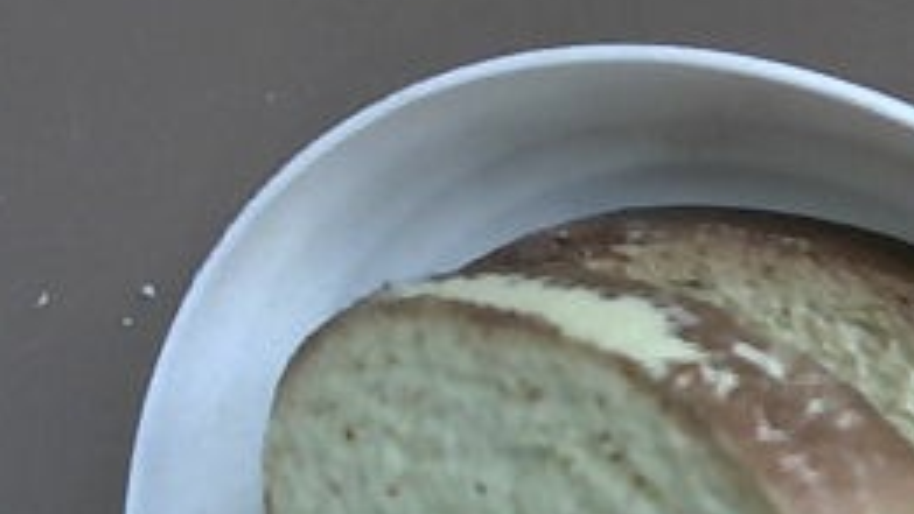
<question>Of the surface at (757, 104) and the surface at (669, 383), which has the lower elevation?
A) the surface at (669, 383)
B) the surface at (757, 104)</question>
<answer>B</answer>
